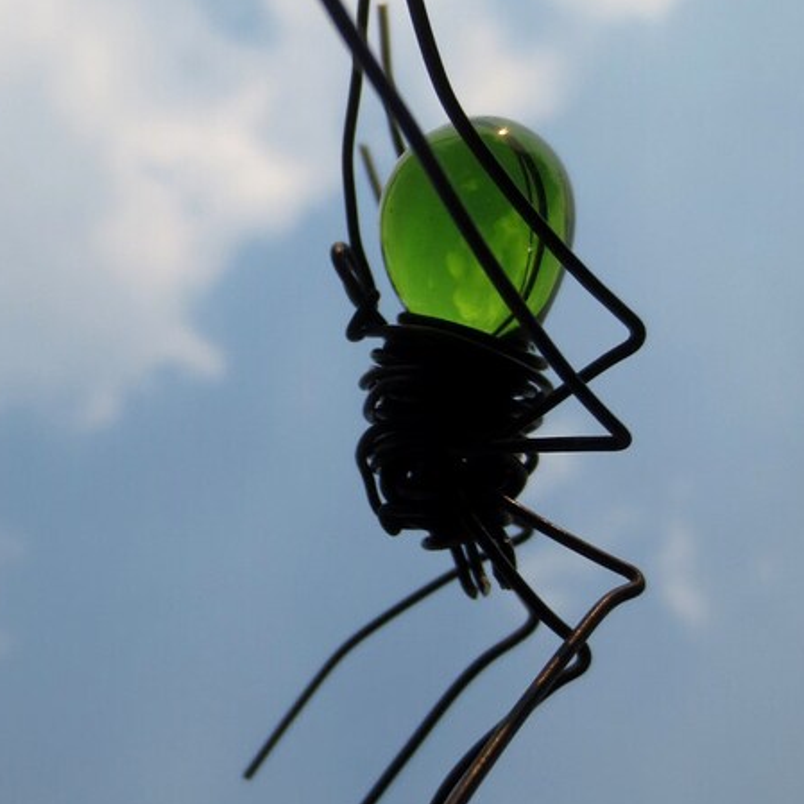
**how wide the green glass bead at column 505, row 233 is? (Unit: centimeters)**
Close to 1.6 cm.

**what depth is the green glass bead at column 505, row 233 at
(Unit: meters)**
Its depth is about 0.101 m.

